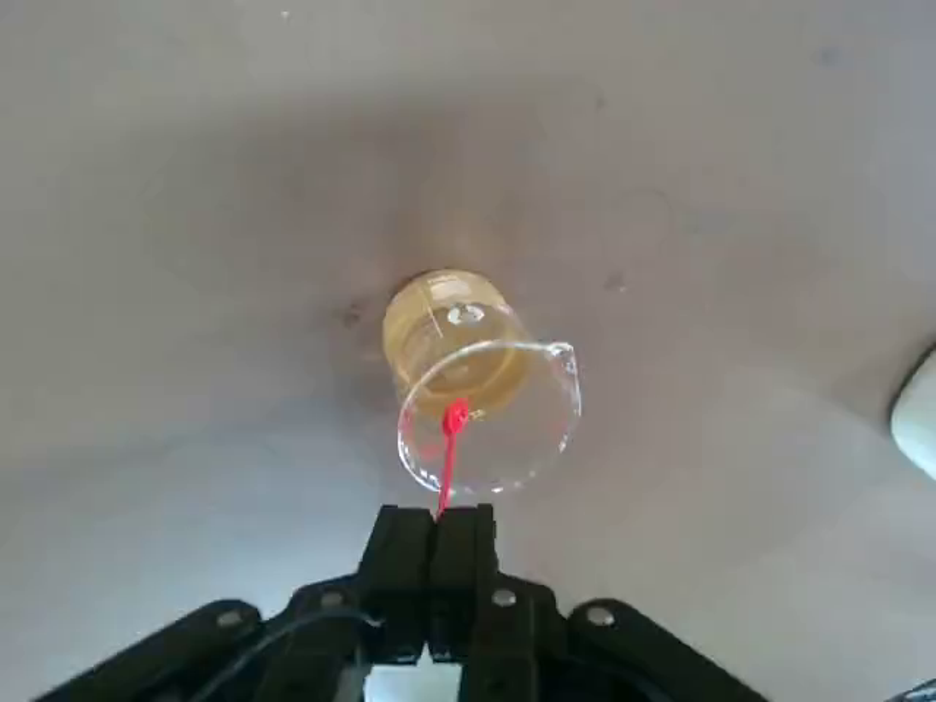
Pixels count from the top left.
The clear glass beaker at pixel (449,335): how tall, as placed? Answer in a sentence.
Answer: It stands 91 millimetres high.
